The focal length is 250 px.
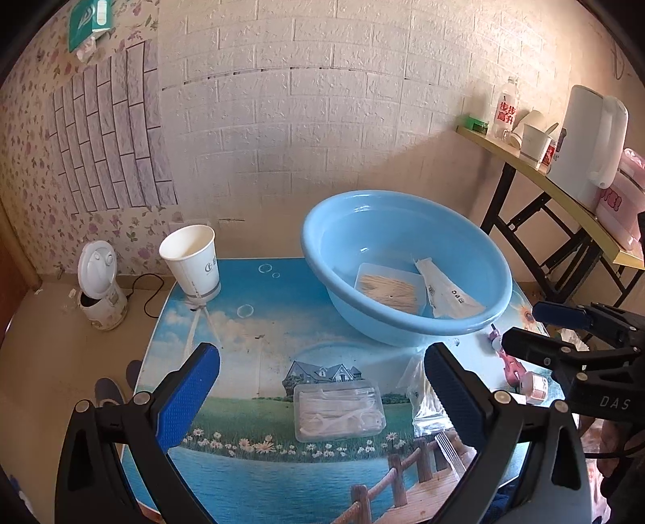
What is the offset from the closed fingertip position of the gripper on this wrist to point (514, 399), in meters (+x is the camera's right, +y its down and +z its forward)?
(0.067, 0.009, -0.072)

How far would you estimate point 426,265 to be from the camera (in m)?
0.330

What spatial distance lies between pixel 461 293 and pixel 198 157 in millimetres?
749

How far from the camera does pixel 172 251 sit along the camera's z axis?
0.882 ft

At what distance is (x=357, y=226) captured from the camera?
1.169ft

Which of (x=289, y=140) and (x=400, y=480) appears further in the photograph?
(x=289, y=140)

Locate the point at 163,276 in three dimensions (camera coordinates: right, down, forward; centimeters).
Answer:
(-71.6, 1.5, 95.4)

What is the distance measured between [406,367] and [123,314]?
114.4 centimetres

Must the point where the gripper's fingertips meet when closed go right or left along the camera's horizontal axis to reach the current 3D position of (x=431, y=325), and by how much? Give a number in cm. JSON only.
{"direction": "right", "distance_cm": 8.5}

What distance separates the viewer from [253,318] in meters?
0.290

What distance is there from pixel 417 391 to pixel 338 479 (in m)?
0.107

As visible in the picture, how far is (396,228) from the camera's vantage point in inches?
14.55

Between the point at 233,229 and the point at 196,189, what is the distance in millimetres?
192

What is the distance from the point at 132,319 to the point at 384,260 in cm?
107.7

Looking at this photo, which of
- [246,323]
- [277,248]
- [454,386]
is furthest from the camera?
[277,248]

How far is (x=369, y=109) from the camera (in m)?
0.554

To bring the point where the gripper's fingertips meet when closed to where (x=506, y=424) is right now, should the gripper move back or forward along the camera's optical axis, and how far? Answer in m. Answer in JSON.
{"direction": "back", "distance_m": 0.082}

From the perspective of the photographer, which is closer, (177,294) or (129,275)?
(177,294)

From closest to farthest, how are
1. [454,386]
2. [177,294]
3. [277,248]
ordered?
[454,386], [177,294], [277,248]

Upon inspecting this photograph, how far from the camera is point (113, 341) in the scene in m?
0.757

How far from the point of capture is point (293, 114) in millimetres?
563

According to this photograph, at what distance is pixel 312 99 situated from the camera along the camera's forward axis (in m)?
0.535

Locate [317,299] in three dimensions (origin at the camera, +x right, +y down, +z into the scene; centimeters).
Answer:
(-0.6, 3.3, 31.9)

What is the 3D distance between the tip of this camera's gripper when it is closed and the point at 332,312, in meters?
0.174

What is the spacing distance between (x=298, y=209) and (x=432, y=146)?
0.467 metres

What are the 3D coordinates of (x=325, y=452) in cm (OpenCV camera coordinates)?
(0.3, 16.1, 18.0)
